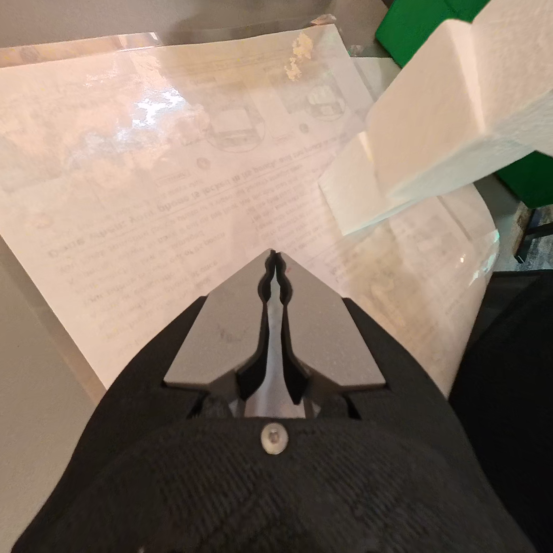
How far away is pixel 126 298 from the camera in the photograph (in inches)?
4.75

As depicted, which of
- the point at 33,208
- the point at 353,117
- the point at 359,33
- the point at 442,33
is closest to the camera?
the point at 442,33

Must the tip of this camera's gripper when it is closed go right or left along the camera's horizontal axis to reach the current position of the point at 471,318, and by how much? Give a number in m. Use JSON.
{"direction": "right", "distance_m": 0.173}

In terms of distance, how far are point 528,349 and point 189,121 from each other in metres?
0.282

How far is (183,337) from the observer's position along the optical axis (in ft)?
0.256

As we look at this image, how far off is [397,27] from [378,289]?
242 mm

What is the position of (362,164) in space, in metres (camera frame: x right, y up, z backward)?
(0.051, 0.066, -0.137)

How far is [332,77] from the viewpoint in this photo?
0.200 metres

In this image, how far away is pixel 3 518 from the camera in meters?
0.093

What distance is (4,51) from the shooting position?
119 millimetres

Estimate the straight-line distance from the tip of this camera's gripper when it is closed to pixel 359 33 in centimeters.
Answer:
24.3

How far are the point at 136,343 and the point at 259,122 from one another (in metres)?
0.164

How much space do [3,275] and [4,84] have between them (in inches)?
3.86

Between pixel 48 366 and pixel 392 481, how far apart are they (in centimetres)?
14.0

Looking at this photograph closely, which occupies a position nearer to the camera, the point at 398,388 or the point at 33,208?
the point at 398,388

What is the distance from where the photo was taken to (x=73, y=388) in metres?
0.108

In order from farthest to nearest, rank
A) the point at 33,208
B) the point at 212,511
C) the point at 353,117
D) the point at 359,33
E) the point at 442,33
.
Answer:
the point at 359,33 → the point at 353,117 → the point at 33,208 → the point at 442,33 → the point at 212,511

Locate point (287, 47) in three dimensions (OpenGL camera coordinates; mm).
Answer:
(9, 185, -188)

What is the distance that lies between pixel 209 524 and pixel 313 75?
0.863 feet

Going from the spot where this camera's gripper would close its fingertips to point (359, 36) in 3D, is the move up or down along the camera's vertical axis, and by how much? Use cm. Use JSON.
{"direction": "up", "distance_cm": 21.6}

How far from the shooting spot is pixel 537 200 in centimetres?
26.7

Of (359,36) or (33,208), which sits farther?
(359,36)

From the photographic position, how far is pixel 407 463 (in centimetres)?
4.6

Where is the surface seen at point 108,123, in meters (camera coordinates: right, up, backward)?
(-0.095, 0.087, -0.131)

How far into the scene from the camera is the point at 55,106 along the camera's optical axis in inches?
4.86

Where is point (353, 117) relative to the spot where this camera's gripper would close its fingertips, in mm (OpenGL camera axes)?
(67, 123, -49)
